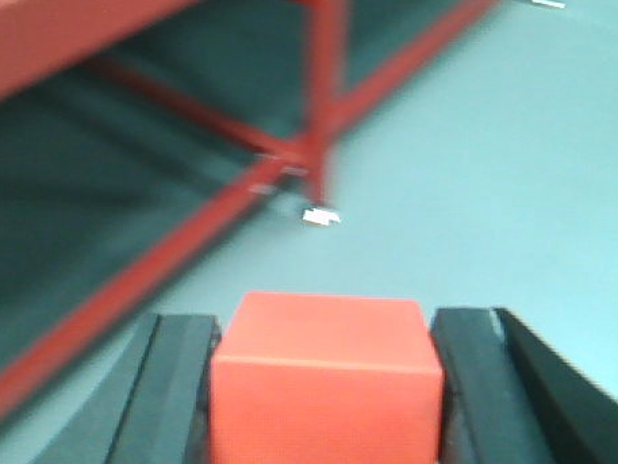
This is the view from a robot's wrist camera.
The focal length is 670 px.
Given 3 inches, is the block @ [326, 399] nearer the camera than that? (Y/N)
N
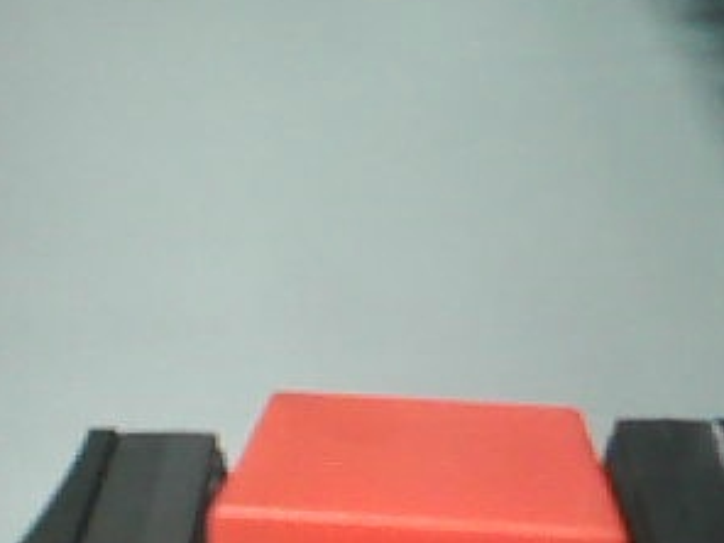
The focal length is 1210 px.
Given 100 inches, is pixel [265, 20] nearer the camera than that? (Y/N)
Y
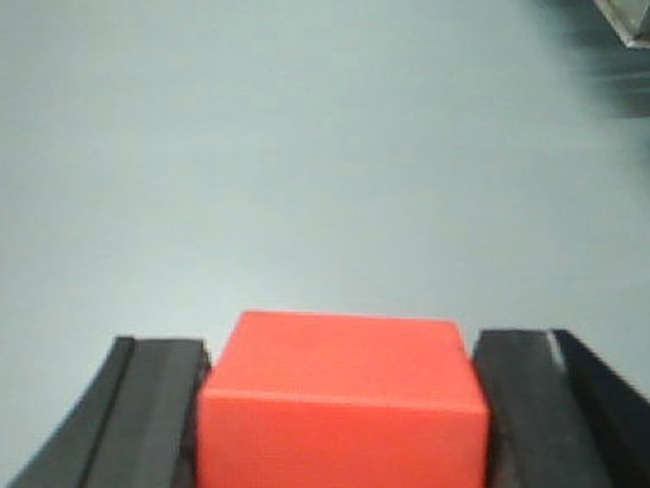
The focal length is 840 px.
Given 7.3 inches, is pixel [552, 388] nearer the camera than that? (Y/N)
Y
